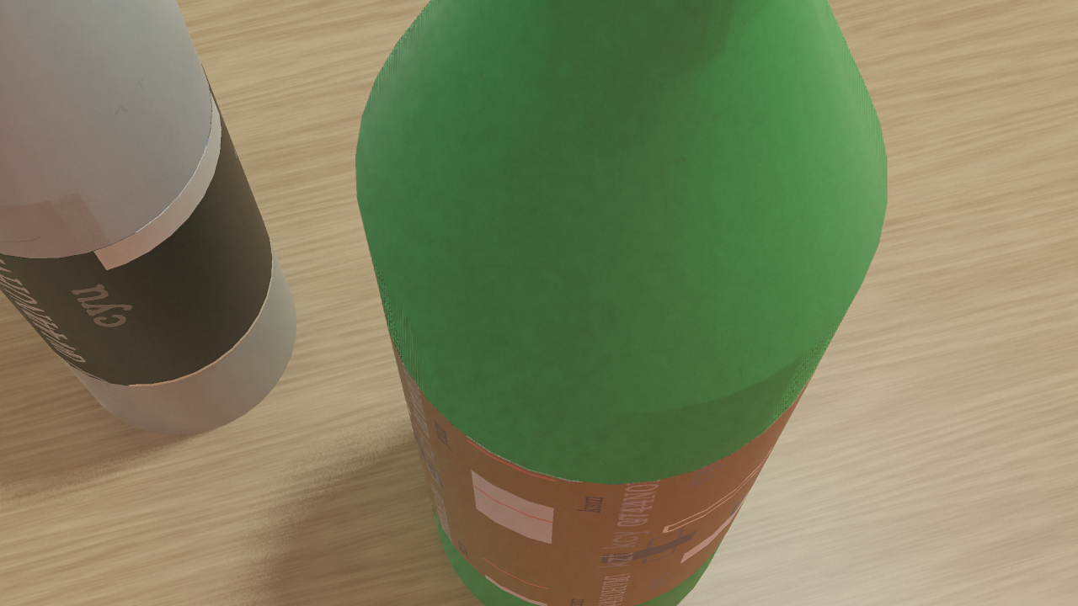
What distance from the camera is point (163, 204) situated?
28.0 cm

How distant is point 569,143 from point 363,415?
0.769ft

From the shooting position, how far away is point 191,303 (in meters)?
0.318

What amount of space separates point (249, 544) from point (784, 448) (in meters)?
0.142

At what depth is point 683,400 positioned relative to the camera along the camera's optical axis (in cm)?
19.2

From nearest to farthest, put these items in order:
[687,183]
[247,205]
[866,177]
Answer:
[687,183], [866,177], [247,205]

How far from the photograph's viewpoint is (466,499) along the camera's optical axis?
270 millimetres

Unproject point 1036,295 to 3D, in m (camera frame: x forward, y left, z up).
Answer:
(0.401, -0.138, 0.002)

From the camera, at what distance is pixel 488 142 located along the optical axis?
17.0 centimetres

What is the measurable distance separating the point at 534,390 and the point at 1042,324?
0.815ft

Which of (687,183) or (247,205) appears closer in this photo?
(687,183)

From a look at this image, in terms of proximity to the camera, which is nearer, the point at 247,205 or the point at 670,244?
the point at 670,244

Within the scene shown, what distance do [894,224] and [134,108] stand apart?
0.756 feet

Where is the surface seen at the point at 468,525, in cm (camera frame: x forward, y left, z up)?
(29.1, 1.4, -4.5)

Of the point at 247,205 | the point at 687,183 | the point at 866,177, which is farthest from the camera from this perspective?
the point at 247,205

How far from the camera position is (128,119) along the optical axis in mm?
256

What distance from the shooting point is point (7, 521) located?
37.5cm

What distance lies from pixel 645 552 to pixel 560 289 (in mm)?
110

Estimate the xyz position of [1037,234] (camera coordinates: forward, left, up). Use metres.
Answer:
(0.408, -0.141, 0.019)

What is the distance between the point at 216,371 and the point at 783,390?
0.184 m

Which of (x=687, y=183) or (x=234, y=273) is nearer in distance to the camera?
(x=687, y=183)

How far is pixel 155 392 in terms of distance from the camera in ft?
1.155

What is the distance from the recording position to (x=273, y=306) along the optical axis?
14.32 inches
